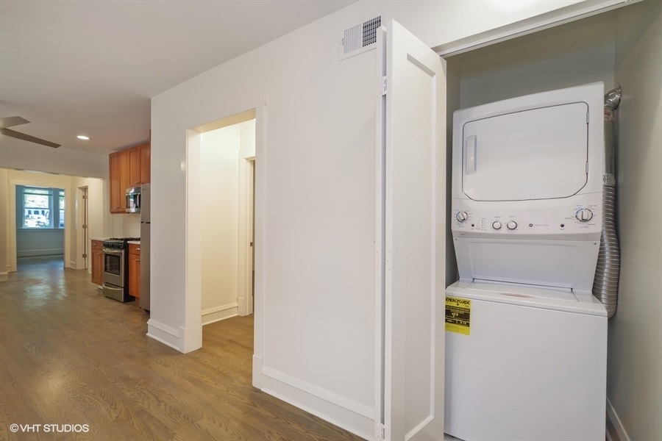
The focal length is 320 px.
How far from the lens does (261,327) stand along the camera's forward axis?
2355 mm

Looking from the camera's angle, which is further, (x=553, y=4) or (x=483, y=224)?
(x=483, y=224)

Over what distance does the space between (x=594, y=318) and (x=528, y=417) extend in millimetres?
606

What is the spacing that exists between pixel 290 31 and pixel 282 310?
6.30ft

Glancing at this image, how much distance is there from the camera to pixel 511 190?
5.95ft

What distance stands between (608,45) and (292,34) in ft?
6.61

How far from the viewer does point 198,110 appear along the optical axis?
288 cm

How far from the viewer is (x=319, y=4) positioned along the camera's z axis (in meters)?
1.89

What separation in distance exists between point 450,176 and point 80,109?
4213 millimetres

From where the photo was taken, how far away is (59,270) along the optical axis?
768 centimetres

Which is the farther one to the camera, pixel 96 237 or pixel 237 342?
pixel 96 237

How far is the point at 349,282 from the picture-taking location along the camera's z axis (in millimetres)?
1907

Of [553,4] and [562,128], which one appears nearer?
[553,4]

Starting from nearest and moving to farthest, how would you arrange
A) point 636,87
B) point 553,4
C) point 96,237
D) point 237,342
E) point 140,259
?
point 553,4
point 636,87
point 237,342
point 140,259
point 96,237

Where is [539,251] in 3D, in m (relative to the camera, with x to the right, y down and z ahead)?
(1.20, 0.18, 1.83)

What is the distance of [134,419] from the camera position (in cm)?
199

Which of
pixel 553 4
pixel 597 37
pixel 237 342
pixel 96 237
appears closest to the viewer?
pixel 553 4

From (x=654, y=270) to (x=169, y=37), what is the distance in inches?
123

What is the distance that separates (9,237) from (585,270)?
9811 mm

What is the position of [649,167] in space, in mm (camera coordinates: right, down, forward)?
(1500, -251, 1501)

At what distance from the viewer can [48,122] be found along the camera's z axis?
4.21 meters

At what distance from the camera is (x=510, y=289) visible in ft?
6.10

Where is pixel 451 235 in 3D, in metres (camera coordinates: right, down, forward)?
(0.81, 0.10, 2.13)
